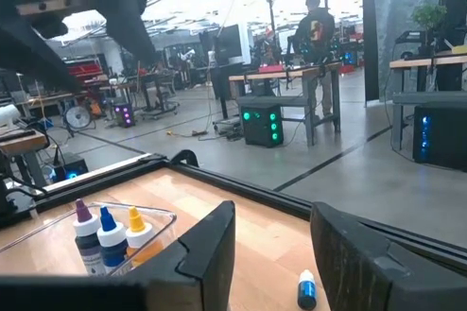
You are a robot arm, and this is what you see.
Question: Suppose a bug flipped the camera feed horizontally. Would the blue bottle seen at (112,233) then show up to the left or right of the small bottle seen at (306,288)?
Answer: Right.

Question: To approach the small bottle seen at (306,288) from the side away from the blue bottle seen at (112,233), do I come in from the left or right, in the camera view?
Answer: Right.

